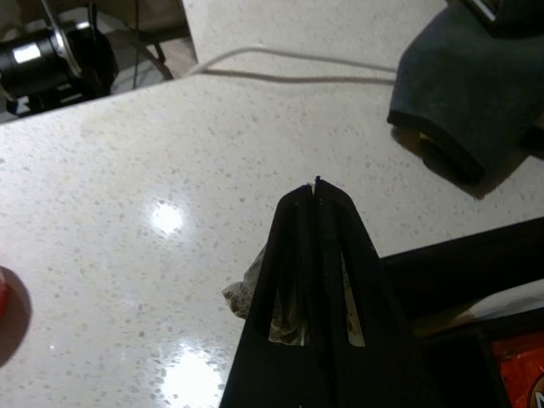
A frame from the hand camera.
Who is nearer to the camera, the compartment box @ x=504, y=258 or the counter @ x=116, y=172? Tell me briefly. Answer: The compartment box is closer to the camera.
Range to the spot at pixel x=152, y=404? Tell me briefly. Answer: The depth is 26.5 centimeters.
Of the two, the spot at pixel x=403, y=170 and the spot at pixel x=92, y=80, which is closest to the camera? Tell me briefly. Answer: That's the spot at pixel x=403, y=170.
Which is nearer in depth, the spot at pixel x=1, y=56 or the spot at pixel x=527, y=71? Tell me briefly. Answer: The spot at pixel x=527, y=71, it seems.
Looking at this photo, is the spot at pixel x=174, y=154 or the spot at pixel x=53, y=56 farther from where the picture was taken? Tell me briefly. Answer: The more distant is the spot at pixel x=53, y=56.
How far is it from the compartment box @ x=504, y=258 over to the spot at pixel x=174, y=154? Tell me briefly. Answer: Roughly 24.8 centimeters.
